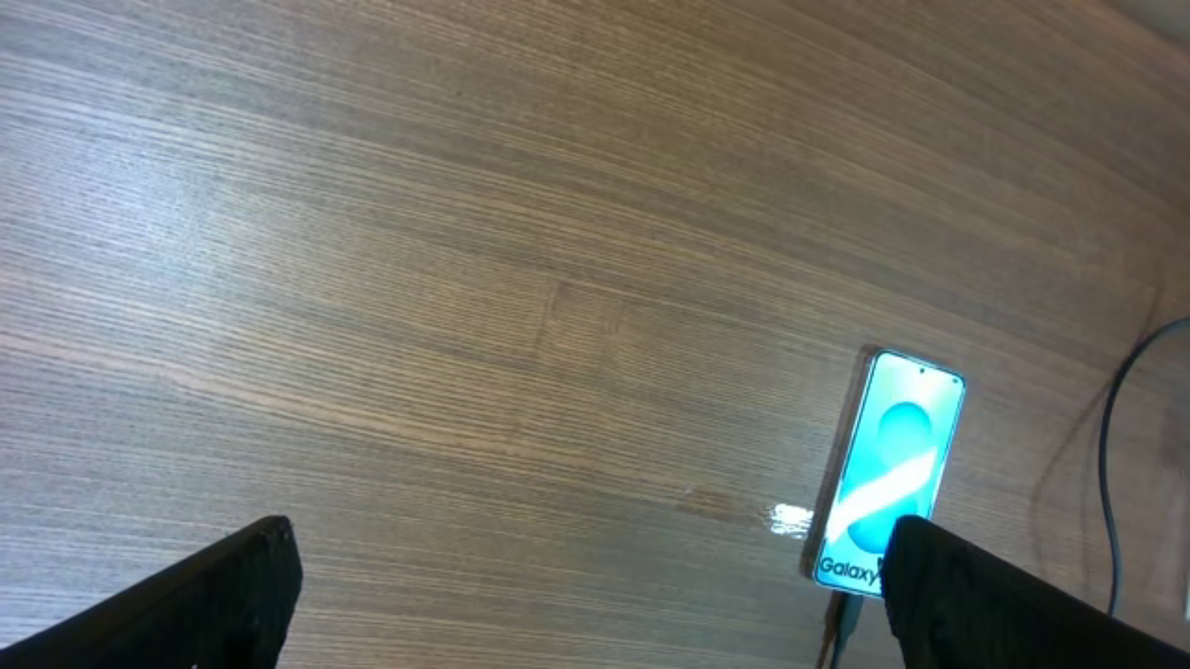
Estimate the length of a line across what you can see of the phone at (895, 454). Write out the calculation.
Real size ≈ 14.6 cm
Opposite edges: (856, 591), (922, 361)
Apparent size = √((922 − 856)² + (591 − 361)²) = 239 px
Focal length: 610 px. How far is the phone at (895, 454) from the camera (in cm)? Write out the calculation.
Distance = focal length × real size / apparent size = 610 × 14.6 / 239 = 37.3 cm
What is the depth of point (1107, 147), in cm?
40.8
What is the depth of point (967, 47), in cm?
37.6
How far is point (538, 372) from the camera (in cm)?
31.5
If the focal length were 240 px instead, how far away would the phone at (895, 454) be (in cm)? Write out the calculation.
Distance = focal length × real size / apparent size = 240 × 14.6 / 239 = 14.7 cm
